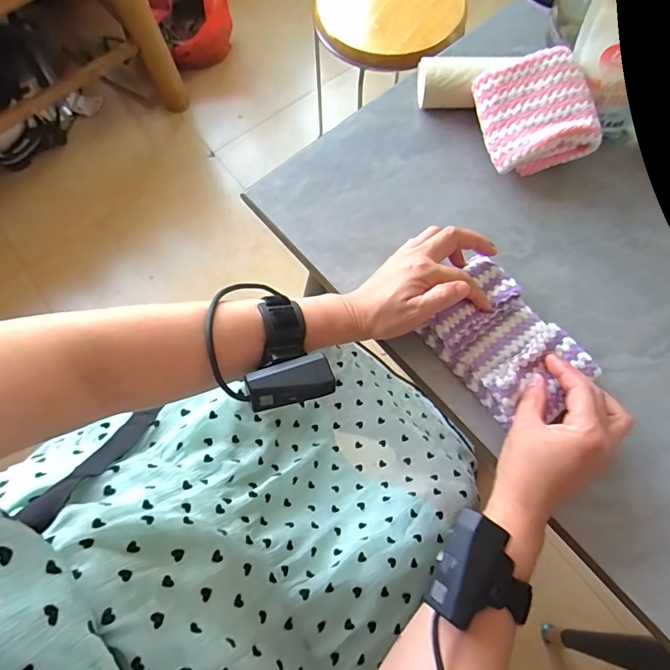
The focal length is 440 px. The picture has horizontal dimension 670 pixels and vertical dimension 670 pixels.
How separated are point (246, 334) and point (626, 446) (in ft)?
1.148

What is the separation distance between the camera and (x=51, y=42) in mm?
1348

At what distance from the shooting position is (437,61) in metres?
0.499

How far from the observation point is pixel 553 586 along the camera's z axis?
2.936 feet

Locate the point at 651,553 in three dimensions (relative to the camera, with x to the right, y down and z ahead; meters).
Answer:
(0.265, 0.182, 0.370)

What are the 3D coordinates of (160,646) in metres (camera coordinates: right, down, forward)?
(-0.119, 0.212, 0.301)

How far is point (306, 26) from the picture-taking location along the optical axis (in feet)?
4.922

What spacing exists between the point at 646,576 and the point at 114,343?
1.487ft

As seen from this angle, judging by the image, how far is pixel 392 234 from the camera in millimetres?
472

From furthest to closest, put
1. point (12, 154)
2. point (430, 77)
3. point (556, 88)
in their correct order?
point (12, 154)
point (430, 77)
point (556, 88)

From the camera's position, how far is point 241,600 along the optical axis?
0.369m

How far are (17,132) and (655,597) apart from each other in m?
1.478

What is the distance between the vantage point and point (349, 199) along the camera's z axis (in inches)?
19.35

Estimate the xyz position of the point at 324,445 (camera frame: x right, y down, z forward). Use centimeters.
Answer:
(-1.4, 14.9, 59.5)

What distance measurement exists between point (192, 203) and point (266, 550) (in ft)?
3.496

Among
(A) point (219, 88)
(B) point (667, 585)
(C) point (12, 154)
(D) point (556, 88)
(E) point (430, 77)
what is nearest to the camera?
(B) point (667, 585)

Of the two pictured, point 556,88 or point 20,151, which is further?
point 20,151

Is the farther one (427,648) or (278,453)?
(278,453)

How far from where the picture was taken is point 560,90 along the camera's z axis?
0.450 meters

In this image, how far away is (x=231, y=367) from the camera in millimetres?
354

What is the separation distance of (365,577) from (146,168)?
4.014 ft

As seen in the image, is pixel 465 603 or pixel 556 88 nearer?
pixel 465 603

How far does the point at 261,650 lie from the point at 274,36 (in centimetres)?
170.0
